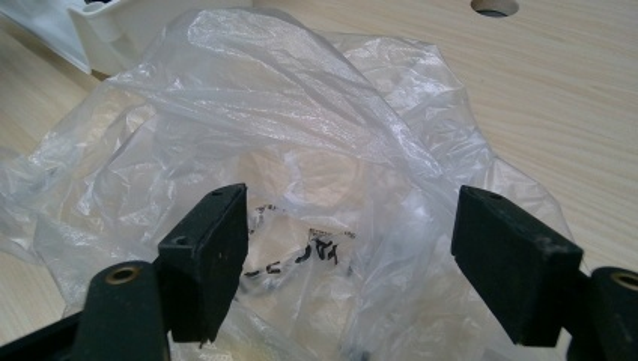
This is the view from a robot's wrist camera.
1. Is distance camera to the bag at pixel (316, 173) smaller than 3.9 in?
No.
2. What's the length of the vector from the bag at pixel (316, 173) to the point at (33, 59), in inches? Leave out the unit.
15.0
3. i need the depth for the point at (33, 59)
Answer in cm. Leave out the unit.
37.5
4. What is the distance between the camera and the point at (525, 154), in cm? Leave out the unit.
24.1
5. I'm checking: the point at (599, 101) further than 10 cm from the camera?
Yes.
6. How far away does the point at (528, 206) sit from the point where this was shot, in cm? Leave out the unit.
21.5
